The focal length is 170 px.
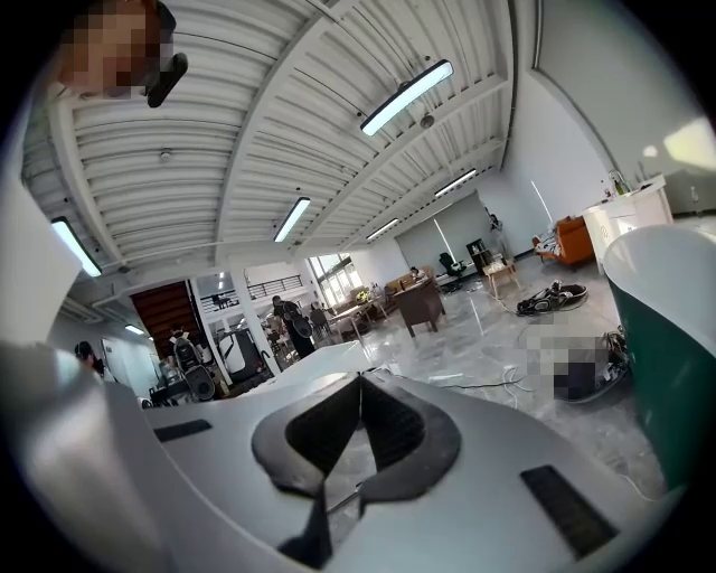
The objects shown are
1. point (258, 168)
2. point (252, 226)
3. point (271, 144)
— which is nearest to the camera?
point (271, 144)

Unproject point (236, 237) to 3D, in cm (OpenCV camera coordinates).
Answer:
(-233.3, -94.1, 271.0)

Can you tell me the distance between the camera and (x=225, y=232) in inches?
95.62

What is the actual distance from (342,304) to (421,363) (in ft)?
9.648

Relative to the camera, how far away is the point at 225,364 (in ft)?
9.354

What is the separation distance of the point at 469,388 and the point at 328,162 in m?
3.086

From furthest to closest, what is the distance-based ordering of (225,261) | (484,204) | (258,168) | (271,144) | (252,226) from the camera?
(484,204) → (225,261) → (252,226) → (258,168) → (271,144)

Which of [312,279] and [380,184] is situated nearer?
[380,184]

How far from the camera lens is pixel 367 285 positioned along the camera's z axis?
193.87 inches

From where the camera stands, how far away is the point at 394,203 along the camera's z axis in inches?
167.84

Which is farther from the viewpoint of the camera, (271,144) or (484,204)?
(484,204)

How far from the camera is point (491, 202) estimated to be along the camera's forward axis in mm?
3361

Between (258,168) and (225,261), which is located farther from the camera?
(225,261)

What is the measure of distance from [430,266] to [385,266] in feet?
4.342

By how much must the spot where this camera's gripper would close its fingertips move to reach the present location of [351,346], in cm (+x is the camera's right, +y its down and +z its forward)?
(-7.3, 50.7, 145.2)

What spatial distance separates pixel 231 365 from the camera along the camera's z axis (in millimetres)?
2895

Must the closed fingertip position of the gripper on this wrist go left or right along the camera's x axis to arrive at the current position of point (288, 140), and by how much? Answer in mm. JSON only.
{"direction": "left", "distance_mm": 831}

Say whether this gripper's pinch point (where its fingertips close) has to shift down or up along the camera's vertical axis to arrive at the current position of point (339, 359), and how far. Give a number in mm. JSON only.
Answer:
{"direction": "down", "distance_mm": 548}

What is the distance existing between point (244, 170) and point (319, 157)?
100.3 centimetres

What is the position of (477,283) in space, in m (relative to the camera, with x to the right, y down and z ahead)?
(3.021, -0.102, 3.869)

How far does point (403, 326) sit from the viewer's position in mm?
3498

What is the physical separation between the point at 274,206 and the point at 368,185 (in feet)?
6.065

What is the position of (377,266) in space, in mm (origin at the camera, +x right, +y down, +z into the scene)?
(499, -597, 4823)

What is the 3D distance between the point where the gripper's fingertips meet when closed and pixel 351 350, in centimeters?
146.3

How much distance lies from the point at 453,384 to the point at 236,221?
3598 millimetres

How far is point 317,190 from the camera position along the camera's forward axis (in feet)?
8.657

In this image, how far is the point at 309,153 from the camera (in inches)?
72.23
